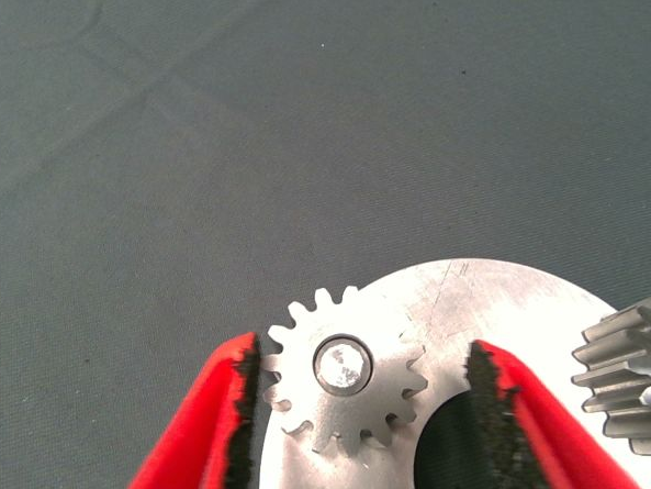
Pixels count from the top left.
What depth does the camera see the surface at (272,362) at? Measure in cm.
Maybe 11.8 centimetres.
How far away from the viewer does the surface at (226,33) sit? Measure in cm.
About 19.6 centimetres.
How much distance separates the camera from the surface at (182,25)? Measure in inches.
Roughly 7.8 inches from the viewpoint.
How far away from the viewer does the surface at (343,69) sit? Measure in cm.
That's 18.7 centimetres.
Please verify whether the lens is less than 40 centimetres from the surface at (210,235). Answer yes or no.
yes
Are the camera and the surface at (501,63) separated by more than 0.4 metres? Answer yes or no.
no
